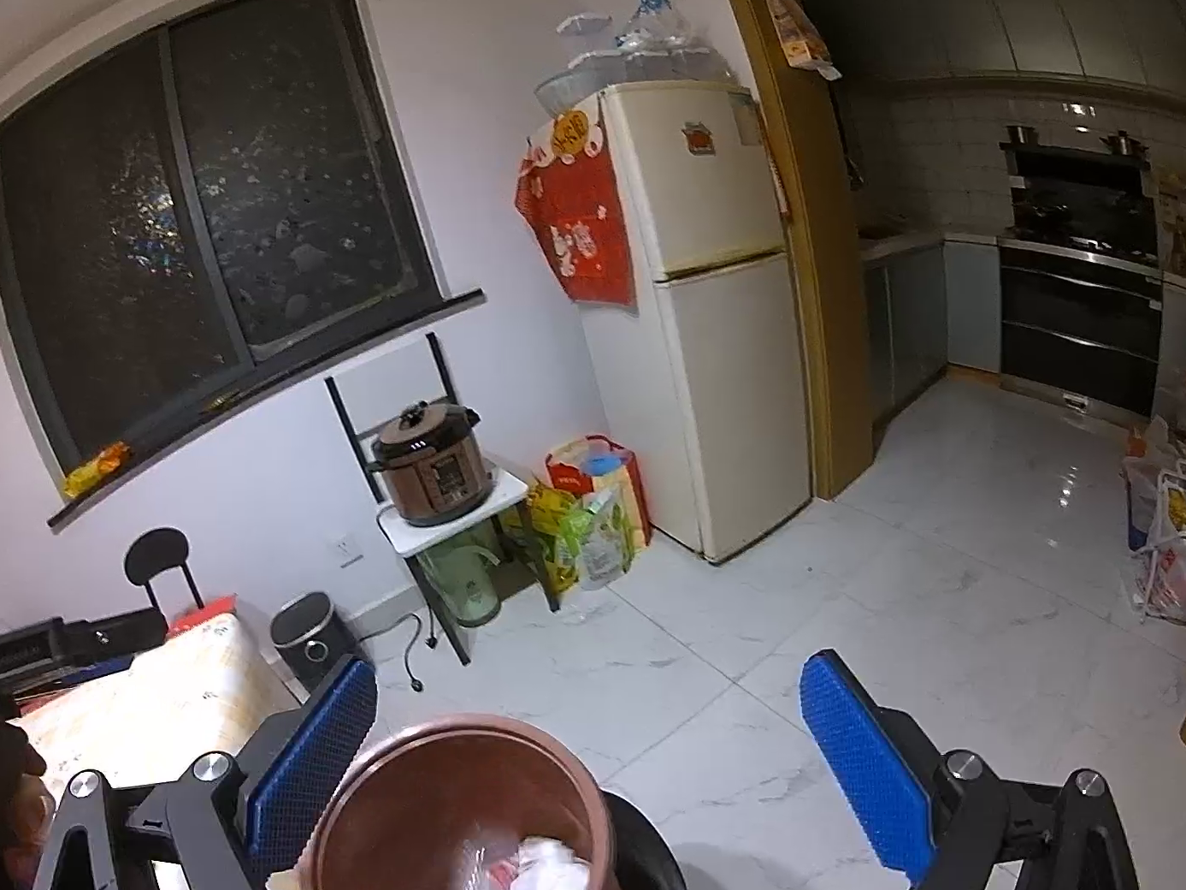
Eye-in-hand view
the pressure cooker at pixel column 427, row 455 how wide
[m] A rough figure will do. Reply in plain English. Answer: About 0.3 metres.
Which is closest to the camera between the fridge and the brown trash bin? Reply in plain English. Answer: The brown trash bin, by the look of it.
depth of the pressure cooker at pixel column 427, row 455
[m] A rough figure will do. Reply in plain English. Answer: Depth: 1.2 metres.
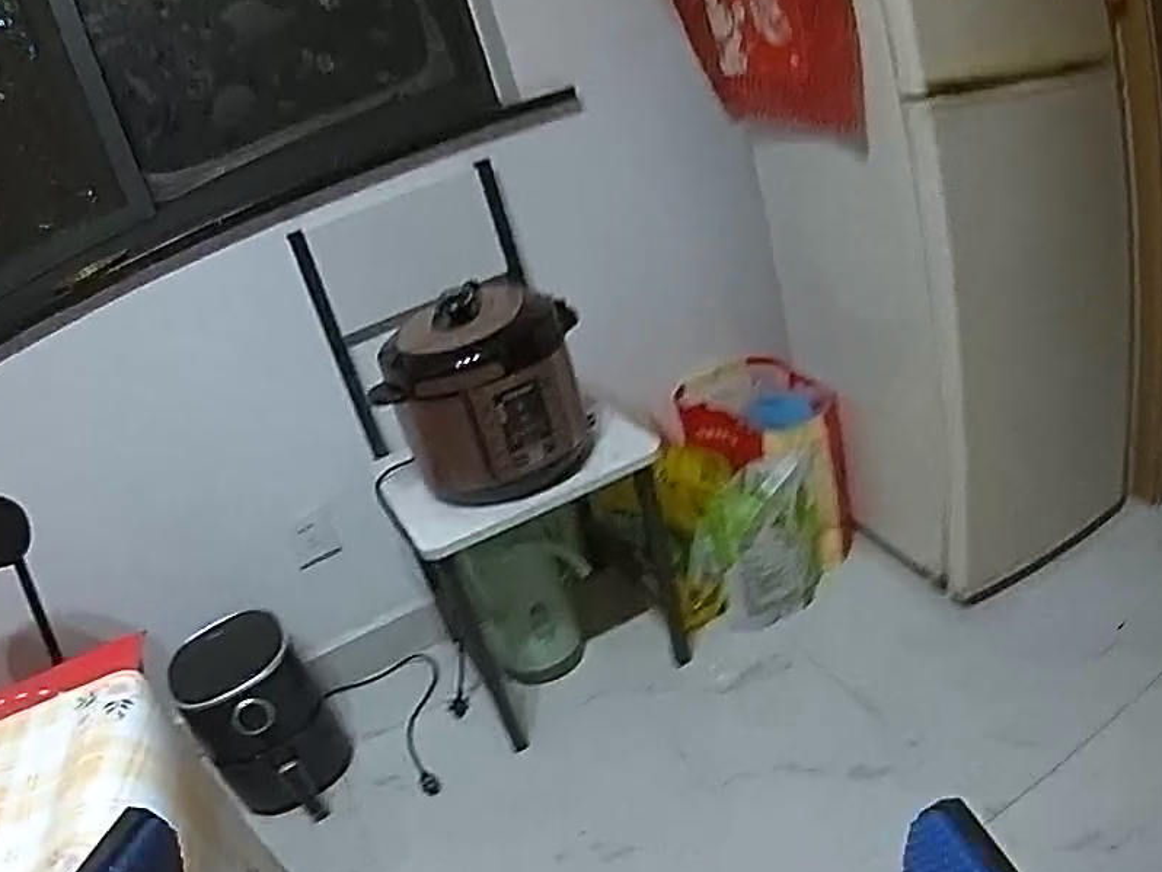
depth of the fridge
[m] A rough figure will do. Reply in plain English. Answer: Depth: 1.1 metres.
